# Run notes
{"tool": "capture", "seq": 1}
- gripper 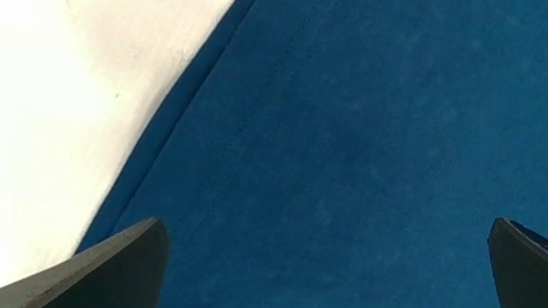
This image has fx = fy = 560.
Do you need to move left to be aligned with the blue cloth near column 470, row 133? no
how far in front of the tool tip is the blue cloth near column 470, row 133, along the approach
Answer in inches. Estimated 2.6 inches.
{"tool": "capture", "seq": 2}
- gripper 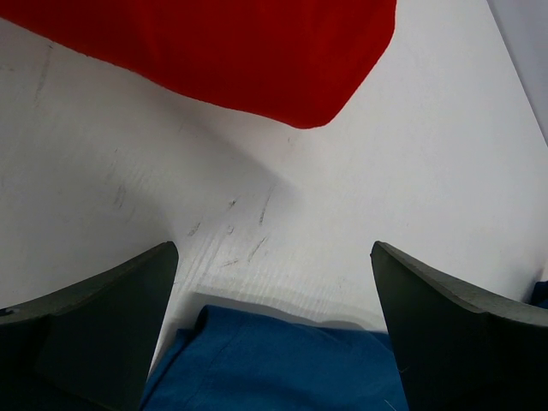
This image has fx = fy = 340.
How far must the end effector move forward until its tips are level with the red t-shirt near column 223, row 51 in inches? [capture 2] 1.0 inches more.
